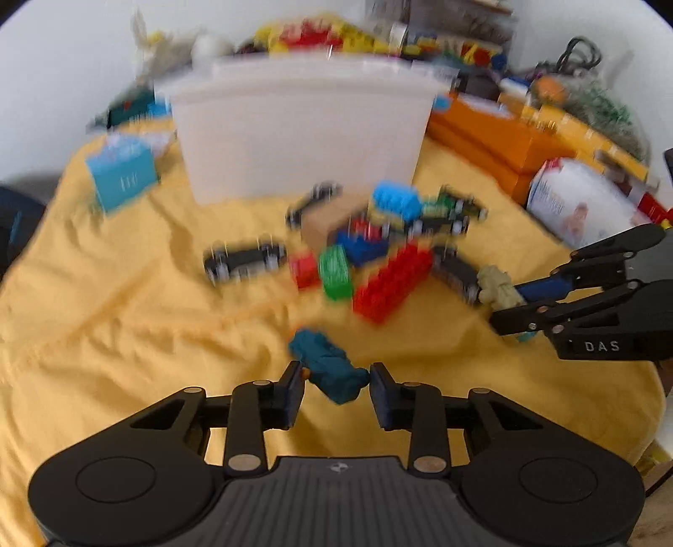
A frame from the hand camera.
Q1. Along the viewing direction, how far away is the green block located at 335,272 in millimeters?
A1. Around 215 mm.

Q2. Along the viewing direction, how far away is the white bin located at 301,131 in millimeters?
A2. Around 252 mm.

Q3. Along the viewing direction, how far away is the teal toy located at 326,368 in millimeters?
A3. Around 142 mm.

Q4. Along the viewing direction, how far away is the red brick located at 393,282 in millimeters?
A4. Around 212 mm.

Q5. Along the viewing direction, how far away is point 301,279 in millimeters?
A5. Around 225 mm.

Q6. Along the viewing direction, how far away is the overturned black car located at 242,261 in millimeters?
A6. Around 226 mm.

Q7. Compute the depth of point 180,294 in camera coordinates. In millimeters, please.
A7. The depth is 214 mm.

Q8. Which lies at the greater depth: point 210,406 or point 417,309?
A8. Probably point 417,309.

